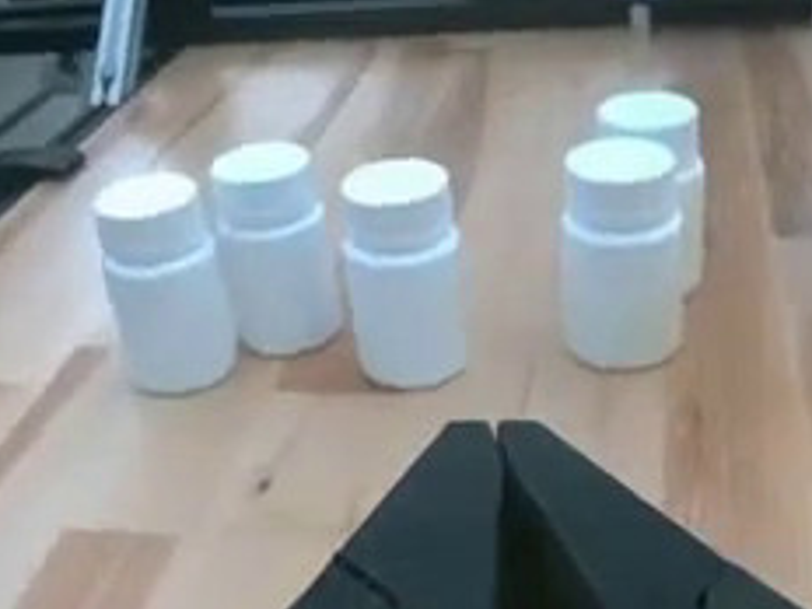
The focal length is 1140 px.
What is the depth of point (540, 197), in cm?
51.2
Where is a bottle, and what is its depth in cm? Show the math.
Position in the image: (628, 208)
Edge pixels: (623, 138), (623, 369)
Apparent size = 369 - 138 = 231 px
Actual size ~ 7.8 cm
Depth = focal length * actual size / apparent size = 1140 * 7.8 / 231 = 38.5 cm
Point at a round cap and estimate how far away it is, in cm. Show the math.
Position in the image: (393, 190)
Edge pixels: (347, 212), (448, 199)
Apparent size = sqrt((448 - 347)**2 + (212 - 199)**2) = 102 px
Actual size ~ 3.2 cm
Depth = focal length * actual size / apparent size = 1140 * 3.2 / 102 = 35.8 cm
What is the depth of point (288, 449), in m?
0.369
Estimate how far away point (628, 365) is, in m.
0.385
